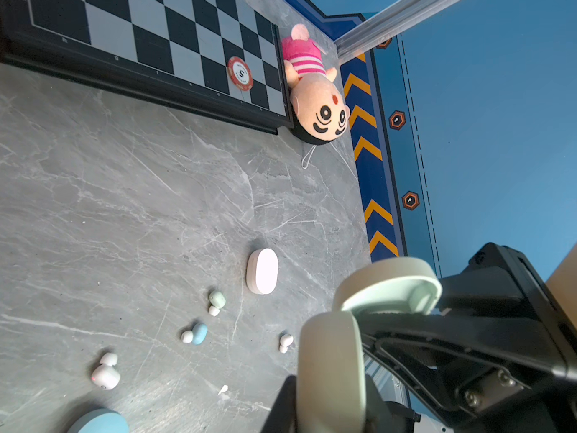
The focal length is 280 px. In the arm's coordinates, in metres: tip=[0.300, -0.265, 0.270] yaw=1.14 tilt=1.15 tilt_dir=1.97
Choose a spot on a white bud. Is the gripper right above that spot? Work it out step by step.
White bud: at (105, 375)
Going straight down, the gripper lands at: (64, 348)
Gap right in the image ~ 0.029 m
Gap up in the image ~ -0.022 m
Image right, in the arm's axes = (cos(yaw), sin(yaw)) = (cos(1.14), sin(1.14)) = (0.418, 0.909)
Image up, in the arm's axes = (-sin(yaw), cos(yaw)) = (-0.909, 0.418)
Move = gap right * image right + gap up * image up = 0.029 * (0.418, 0.909) + (-0.022) * (-0.909, 0.418) = (0.032, 0.017) m
Goal = tip + move = (0.300, -0.265) + (0.032, 0.017) = (0.332, -0.248) m
Distance to move = sqrt(0.032**2 + 0.017**2) = 0.036 m
Lined up (within 0.02 m)? 0.036 >= 0.02, so no
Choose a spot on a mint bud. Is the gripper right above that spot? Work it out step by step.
Mint bud: at (216, 298)
Going straight down, the gripper lands at: (64, 348)
Gap right in the image ~ 0.127 m
Gap up in the image ~ 0.042 m
Image right, in the arm's axes = (cos(yaw), sin(yaw)) = (cos(1.14), sin(1.14)) = (0.418, 0.909)
Image up, in the arm's axes = (-sin(yaw), cos(yaw)) = (-0.909, 0.418)
Move = gap right * image right + gap up * image up = 0.127 * (0.418, 0.909) + 0.042 * (-0.909, 0.418) = (0.015, 0.133) m
Goal = tip + move = (0.300, -0.265) + (0.015, 0.133) = (0.315, -0.132) m
Distance to move = sqrt(0.015**2 + 0.133**2) = 0.134 m
Lined up (within 0.02 m)? 0.134 >= 0.02, so no
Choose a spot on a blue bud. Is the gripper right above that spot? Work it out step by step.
Blue bud: at (199, 332)
Going straight down, the gripper lands at: (64, 348)
Gap right in the image ~ 0.109 m
Gap up in the image ~ 0.006 m
Image right, in the arm's axes = (cos(yaw), sin(yaw)) = (cos(1.14), sin(1.14)) = (0.418, 0.909)
Image up, in the arm's axes = (-sin(yaw), cos(yaw)) = (-0.909, 0.418)
Move = gap right * image right + gap up * image up = 0.109 * (0.418, 0.909) + 0.006 * (-0.909, 0.418) = (0.040, 0.102) m
Goal = tip + move = (0.300, -0.265) + (0.040, 0.102) = (0.340, -0.163) m
Distance to move = sqrt(0.040**2 + 0.102**2) = 0.110 m
Lined up (within 0.02 m)? 0.110 >= 0.02, so no
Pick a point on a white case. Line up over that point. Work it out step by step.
White case: at (262, 271)
Going straight down, the gripper lands at: (64, 348)
Gap right in the image ~ 0.185 m
Gap up in the image ~ 0.077 m
Image right, in the arm's axes = (cos(yaw), sin(yaw)) = (cos(1.14), sin(1.14)) = (0.418, 0.909)
Image up, in the arm's axes = (-sin(yaw), cos(yaw)) = (-0.909, 0.418)
Move = gap right * image right + gap up * image up = 0.185 * (0.418, 0.909) + 0.077 * (-0.909, 0.418) = (0.007, 0.200) m
Goal = tip + move = (0.300, -0.265) + (0.007, 0.200) = (0.307, -0.065) m
Distance to move = sqrt(0.007**2 + 0.200**2) = 0.200 m
Lined up already (within 0.02 m)? 0.200 >= 0.02, so no
